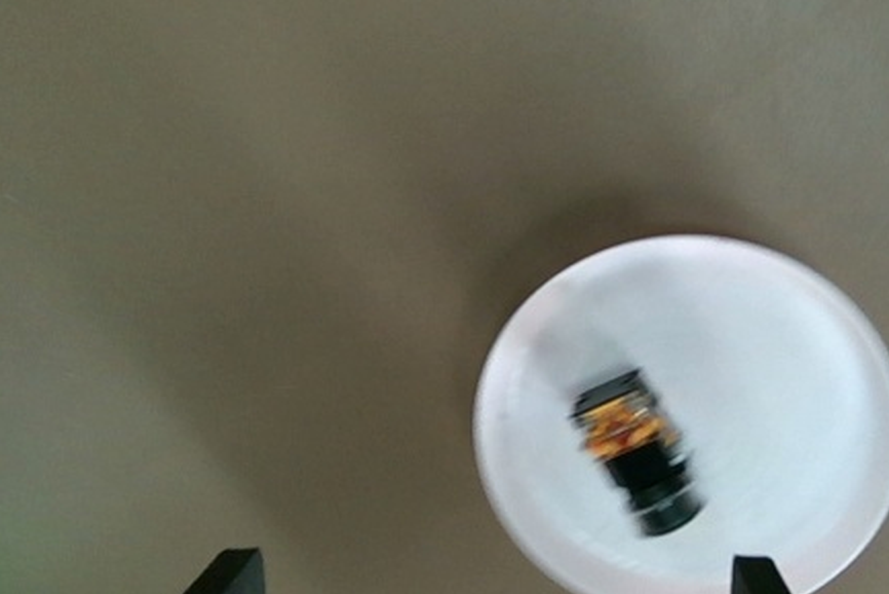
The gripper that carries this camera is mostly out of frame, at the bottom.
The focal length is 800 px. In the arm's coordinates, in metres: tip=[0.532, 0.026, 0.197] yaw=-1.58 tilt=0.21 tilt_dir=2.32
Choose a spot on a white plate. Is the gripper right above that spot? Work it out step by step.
White plate: pixel (768, 368)
Where the gripper would land: (596, 306)
Offset right in the picture ≈ 0.076 m
Offset up in the picture ≈ -0.026 m
Picture right, in the arm's axes = (cos(yaw), sin(yaw)) = (cos(-1.58), sin(-1.58)) = (-0.009, -1.000)
Picture up, in the arm's axes = (-sin(yaw), cos(yaw)) = (1.000, -0.009)
Move = offset right · picture right + offset up · picture up = 0.076 · (-0.009, -1.000) + (-0.026) · (1.000, -0.009) = (-0.027, -0.076) m
New position = tip + move = (0.532, 0.026) + (-0.027, -0.076) = (0.505, -0.050) m
Distance to move = √((-0.027)² + (-0.076)²) = 0.081 m
Lined up (within 0.02 m)? 0.081 ≥ 0.02, so no
